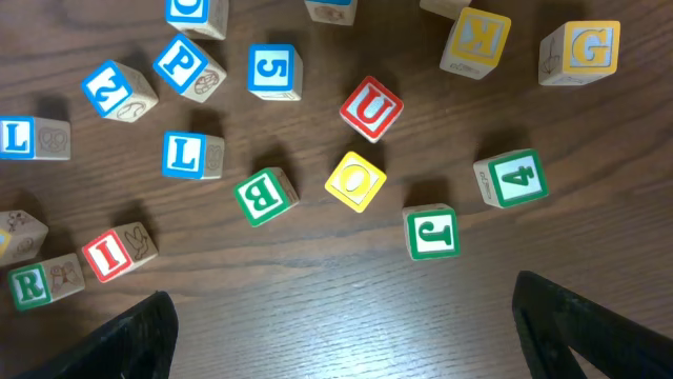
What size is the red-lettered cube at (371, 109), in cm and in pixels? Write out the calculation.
Real size: about 3.2 cm
Edge pixels: (355, 129), (388, 89)
Size in pixels = sqrt((388 - 355)^2 + (129 - 89)^2) = 52 px
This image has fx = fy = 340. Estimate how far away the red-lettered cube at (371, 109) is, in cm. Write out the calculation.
Distance = focal length * real size / size in pixels = 340 * 3.2 / 52 = 20.9 cm
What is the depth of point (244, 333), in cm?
26.3
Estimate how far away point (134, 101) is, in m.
0.238
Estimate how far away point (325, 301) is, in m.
0.255
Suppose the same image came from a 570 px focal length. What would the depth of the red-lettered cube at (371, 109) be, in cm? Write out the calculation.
Distance = focal length * real size / size in pixels = 570 * 3.2 / 52 = 35.1 cm
